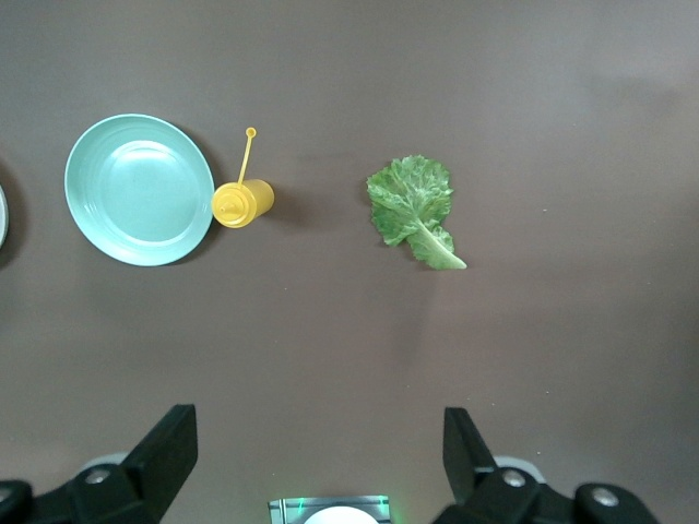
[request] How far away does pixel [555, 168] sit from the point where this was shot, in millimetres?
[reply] 574
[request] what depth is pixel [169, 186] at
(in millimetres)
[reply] 573
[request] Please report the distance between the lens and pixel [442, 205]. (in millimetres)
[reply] 577
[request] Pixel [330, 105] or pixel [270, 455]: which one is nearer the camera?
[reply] pixel [330, 105]
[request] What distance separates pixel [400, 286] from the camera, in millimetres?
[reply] 612
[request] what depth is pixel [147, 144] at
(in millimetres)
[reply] 559
